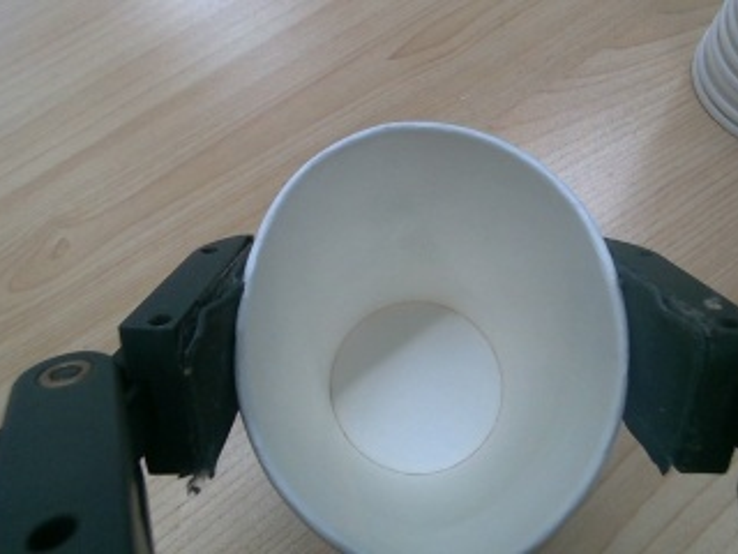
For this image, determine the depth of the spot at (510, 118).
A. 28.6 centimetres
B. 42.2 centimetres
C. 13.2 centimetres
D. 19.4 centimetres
D. 19.4 centimetres
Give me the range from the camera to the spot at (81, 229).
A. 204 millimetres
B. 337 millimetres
A. 204 millimetres
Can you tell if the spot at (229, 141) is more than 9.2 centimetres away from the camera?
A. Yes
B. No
A. Yes
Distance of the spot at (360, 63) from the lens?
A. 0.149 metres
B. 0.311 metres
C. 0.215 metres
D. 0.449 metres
C. 0.215 metres
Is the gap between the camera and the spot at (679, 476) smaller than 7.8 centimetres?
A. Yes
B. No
B. No
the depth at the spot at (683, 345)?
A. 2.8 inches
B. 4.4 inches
A. 2.8 inches
